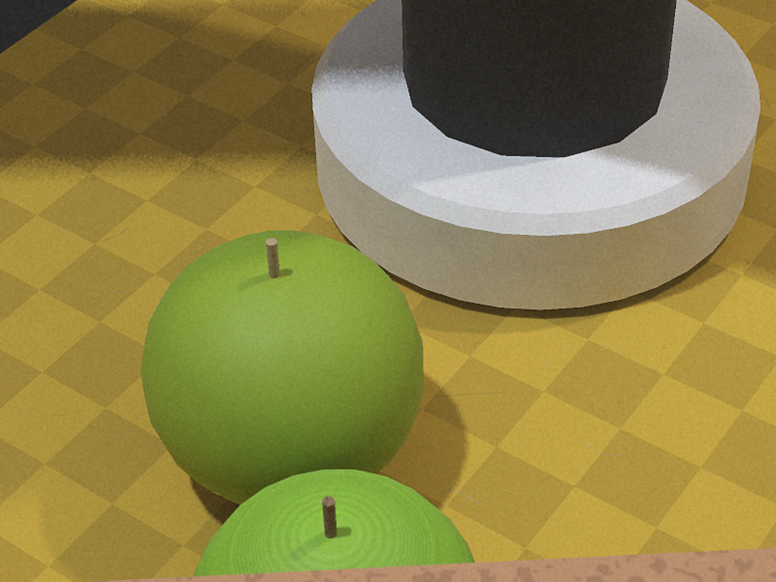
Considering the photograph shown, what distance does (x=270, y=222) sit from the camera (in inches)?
19.11

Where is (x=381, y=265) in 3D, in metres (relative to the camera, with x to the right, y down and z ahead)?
(-0.002, -0.007, 0.465)

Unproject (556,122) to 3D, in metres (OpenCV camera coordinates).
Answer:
(0.045, -0.045, 0.441)

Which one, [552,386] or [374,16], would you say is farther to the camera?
[374,16]

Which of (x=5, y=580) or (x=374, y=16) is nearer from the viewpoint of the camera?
(x=5, y=580)

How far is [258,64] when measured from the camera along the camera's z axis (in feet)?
1.775

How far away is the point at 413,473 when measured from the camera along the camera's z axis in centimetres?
41.6

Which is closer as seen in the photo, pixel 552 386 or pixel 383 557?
pixel 383 557

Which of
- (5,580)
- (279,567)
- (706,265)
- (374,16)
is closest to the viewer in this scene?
(279,567)

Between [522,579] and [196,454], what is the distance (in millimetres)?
147

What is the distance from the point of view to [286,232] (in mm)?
396

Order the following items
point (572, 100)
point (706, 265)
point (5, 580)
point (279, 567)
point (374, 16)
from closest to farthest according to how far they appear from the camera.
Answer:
1. point (279, 567)
2. point (5, 580)
3. point (572, 100)
4. point (706, 265)
5. point (374, 16)

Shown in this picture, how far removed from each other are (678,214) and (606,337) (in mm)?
38

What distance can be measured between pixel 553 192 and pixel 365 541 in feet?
0.462

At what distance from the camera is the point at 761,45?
21.35 inches

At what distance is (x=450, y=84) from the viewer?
0.443 metres

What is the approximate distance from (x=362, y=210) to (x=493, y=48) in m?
0.060

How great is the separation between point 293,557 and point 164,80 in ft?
0.807

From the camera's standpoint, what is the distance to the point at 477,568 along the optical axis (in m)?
0.248

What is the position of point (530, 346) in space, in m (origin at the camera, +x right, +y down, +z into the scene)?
(0.038, 0.015, 0.447)

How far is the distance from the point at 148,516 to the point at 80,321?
7.3 cm

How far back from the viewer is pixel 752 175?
1.626 ft

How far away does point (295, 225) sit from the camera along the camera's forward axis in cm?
48.4
